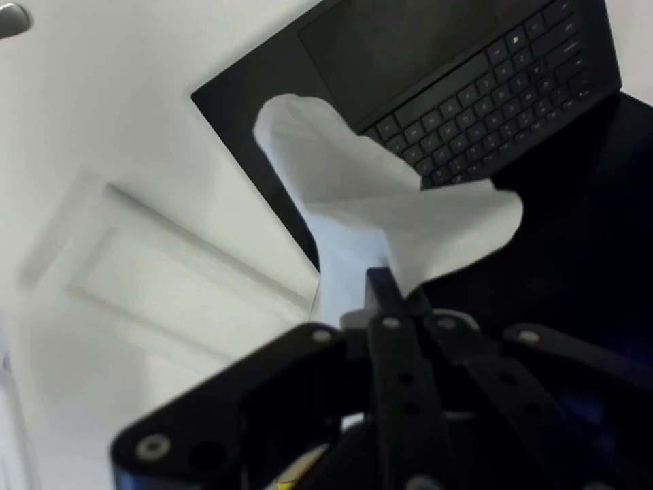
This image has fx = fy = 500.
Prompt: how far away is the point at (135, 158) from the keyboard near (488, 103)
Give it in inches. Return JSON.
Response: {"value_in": 12.4}

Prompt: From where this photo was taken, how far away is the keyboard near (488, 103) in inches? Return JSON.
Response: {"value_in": 18.3}

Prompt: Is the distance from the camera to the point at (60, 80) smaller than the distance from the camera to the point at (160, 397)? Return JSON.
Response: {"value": true}

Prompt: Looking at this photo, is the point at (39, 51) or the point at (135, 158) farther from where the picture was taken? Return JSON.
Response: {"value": "point at (135, 158)"}

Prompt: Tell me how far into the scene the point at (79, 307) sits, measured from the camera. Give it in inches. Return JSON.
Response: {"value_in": 17.3}

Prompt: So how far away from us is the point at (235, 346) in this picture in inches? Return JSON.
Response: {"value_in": 19.7}

